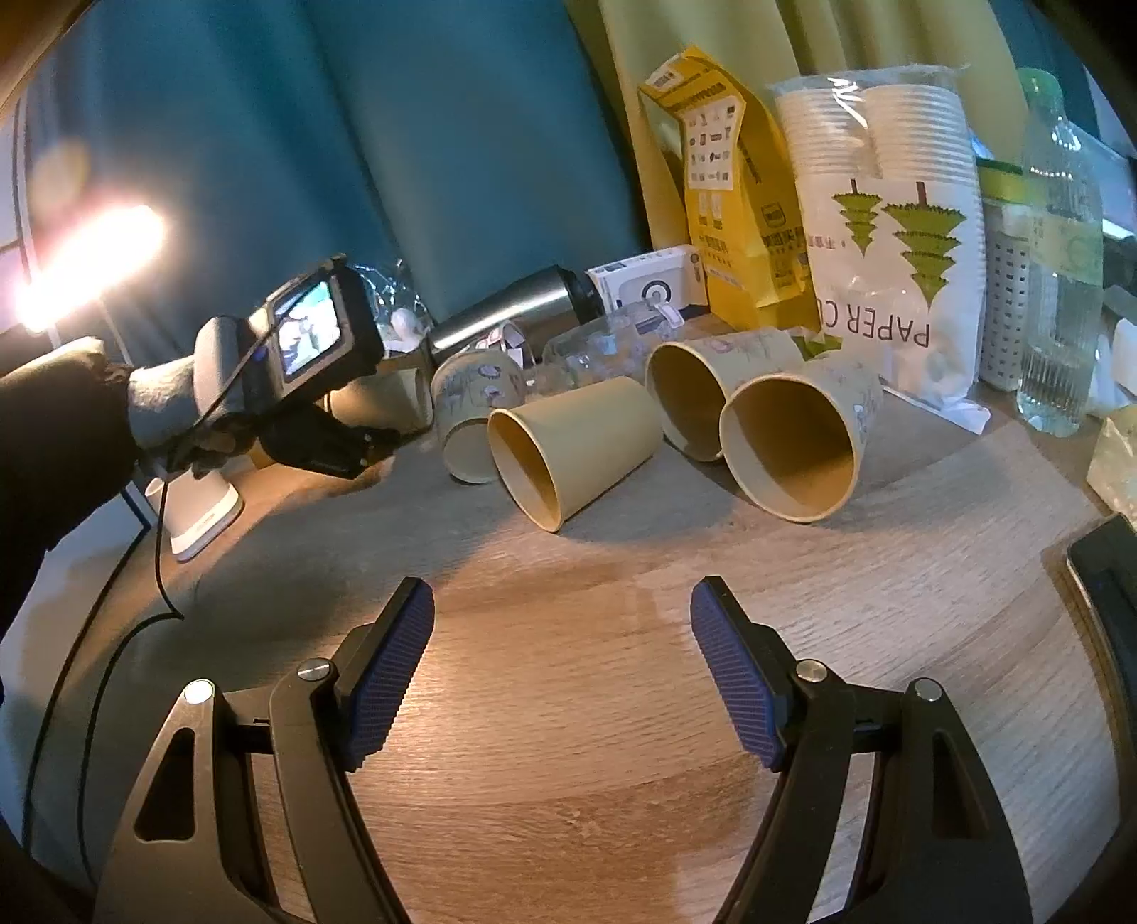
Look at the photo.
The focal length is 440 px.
How long is the tan paper cup at (558,450)?
[1] 68mm [2] 100mm
Answer:
[2] 100mm
i wonder if the tan paper cup at (558,450) is wider than 80mm
[1] Yes [2] No
Answer:
[2] No
depth from camera for the tan paper cup at (558,450)
[1] 208mm [2] 496mm [3] 321mm [4] 767mm
Answer:
[1] 208mm
